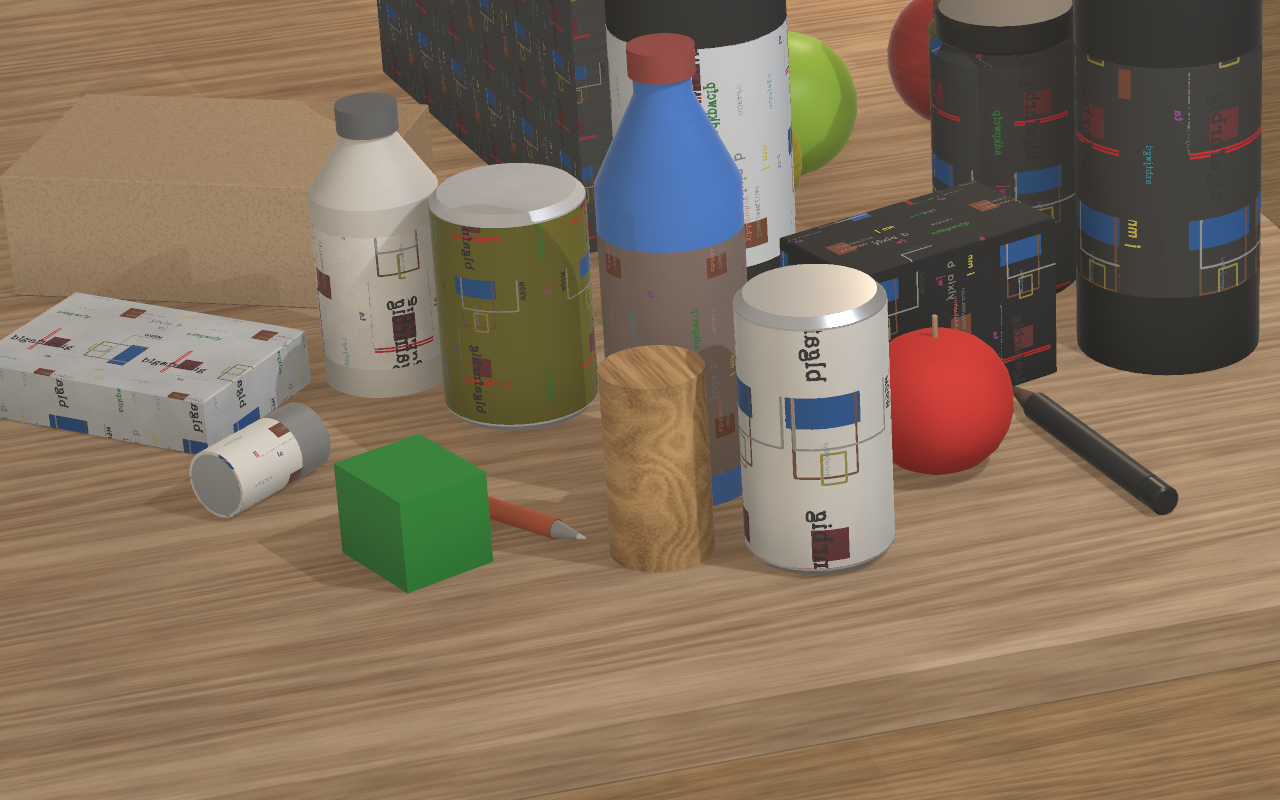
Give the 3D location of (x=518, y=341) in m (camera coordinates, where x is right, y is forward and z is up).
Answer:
(-0.057, 1.819, 0.027)

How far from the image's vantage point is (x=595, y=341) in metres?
1.86

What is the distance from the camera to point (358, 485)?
5.590 ft

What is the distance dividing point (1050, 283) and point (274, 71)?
64.8cm

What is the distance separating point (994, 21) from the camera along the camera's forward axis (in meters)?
1.89

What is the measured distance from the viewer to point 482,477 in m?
1.70

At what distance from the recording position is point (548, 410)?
72.30 inches

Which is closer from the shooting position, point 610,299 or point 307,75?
point 610,299

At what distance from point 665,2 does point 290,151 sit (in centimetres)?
25.9

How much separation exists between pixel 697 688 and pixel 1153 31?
402 mm

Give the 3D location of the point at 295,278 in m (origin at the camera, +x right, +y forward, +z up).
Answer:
(-0.176, 1.986, 0.062)

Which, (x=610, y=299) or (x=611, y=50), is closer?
(x=610, y=299)

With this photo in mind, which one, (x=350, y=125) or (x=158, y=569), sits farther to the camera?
(x=350, y=125)

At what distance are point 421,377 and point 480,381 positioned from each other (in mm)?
63

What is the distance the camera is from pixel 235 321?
75.11 inches

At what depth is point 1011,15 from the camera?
1901mm

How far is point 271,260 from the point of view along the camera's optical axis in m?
1.99
